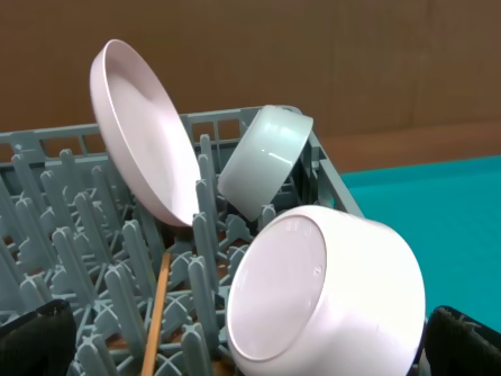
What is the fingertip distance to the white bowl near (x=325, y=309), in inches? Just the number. 2.9
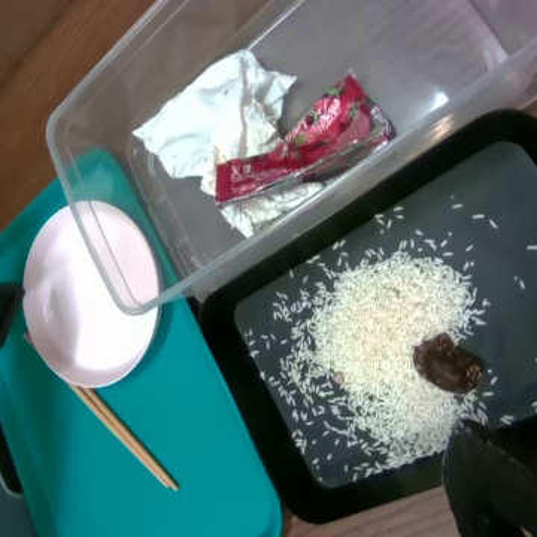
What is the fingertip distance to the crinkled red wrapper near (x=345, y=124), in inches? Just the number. 12.1
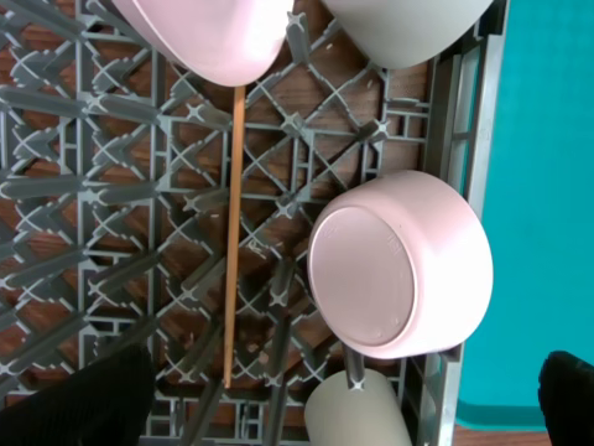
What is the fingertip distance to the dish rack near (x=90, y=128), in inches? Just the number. 11.3
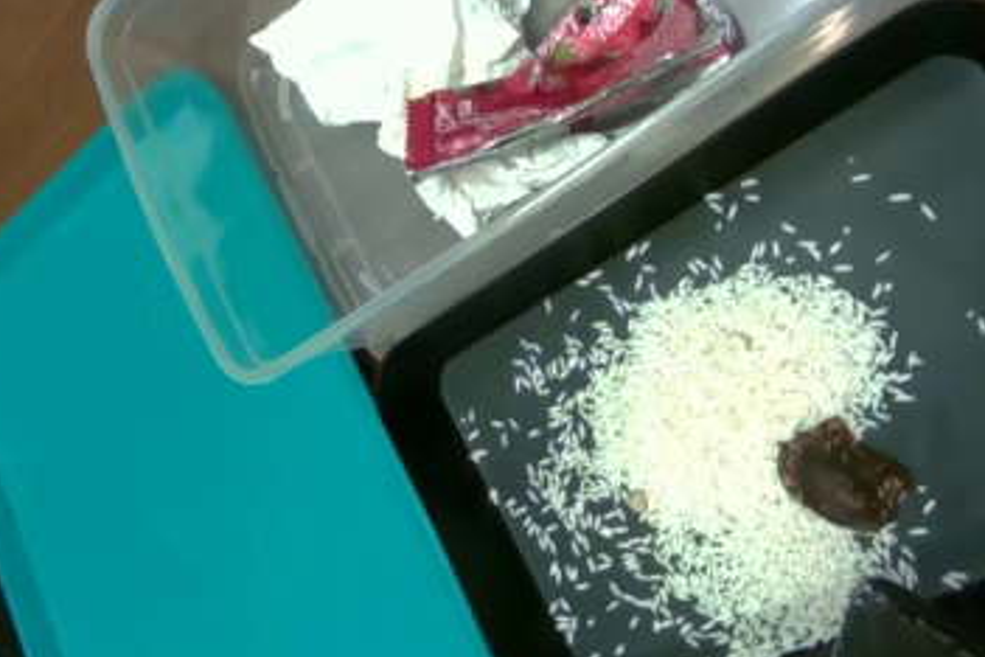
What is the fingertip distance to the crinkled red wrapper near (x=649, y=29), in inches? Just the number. 12.0
